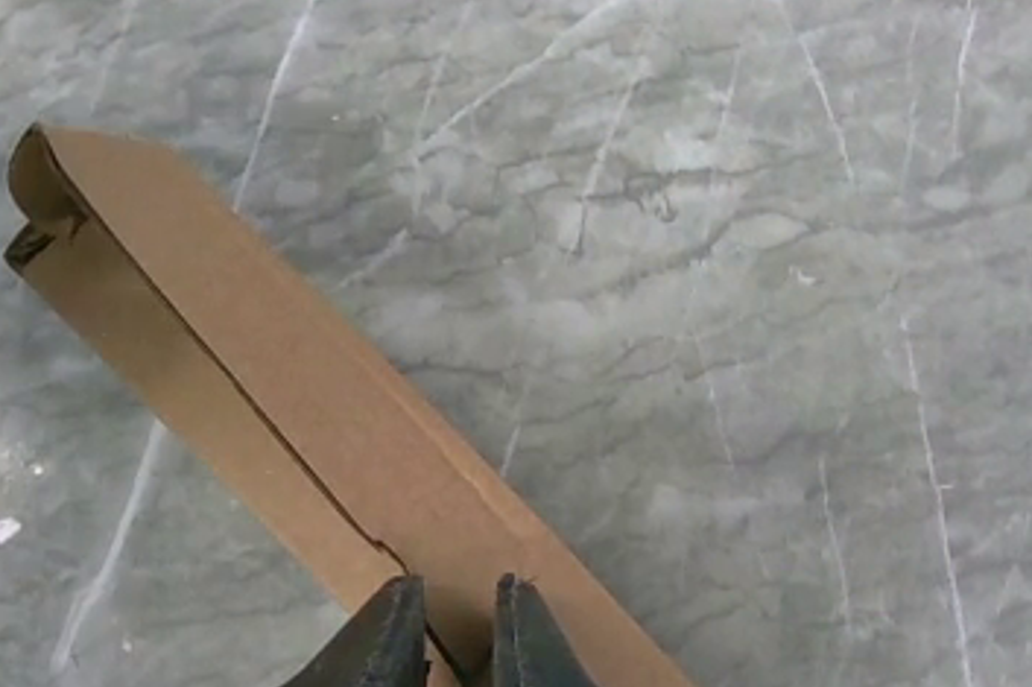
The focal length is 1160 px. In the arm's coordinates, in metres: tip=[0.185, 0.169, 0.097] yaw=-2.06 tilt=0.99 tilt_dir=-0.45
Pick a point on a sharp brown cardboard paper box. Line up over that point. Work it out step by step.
Sharp brown cardboard paper box: at (135, 249)
Spot straight below the gripper: (456, 612)
Gap right in the image ≈ -0.044 m
Gap up in the image ≈ 0.049 m
Image right, in the arm's axes = (cos(yaw), sin(yaw)) = (cos(-2.06), sin(-2.06)) = (-0.470, -0.883)
Image up, in the arm's axes = (-sin(yaw), cos(yaw)) = (0.883, -0.470)
Move = gap right × image right + gap up × image up = -0.044 × (-0.470, -0.883) + 0.049 × (0.883, -0.470) = (0.064, 0.016) m
New position = tip + move = (0.185, 0.169) + (0.064, 0.016) = (0.249, 0.185) m
Length of the move = √(0.064² + 0.016²) = 0.066 m
Already lined up (within 0.02 m)? 0.066 ≥ 0.02, so no
